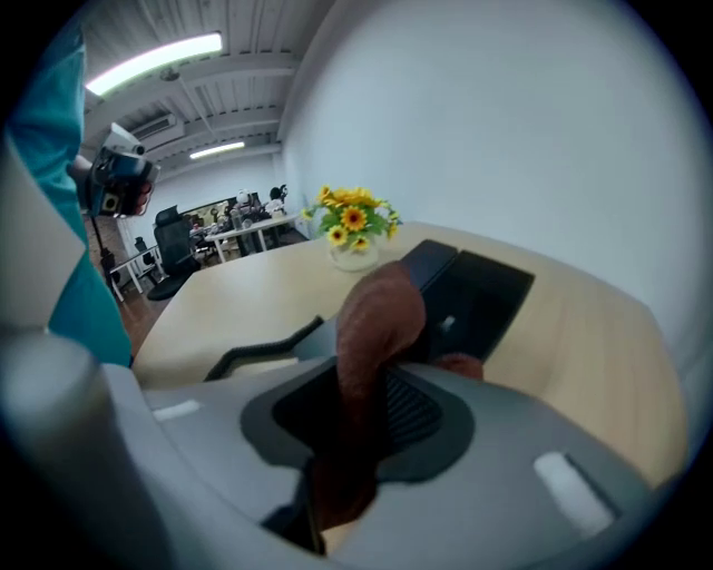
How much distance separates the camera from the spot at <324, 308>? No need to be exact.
25 centimetres.
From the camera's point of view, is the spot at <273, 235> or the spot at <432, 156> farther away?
The spot at <273, 235>.
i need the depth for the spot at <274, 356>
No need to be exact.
17 centimetres.
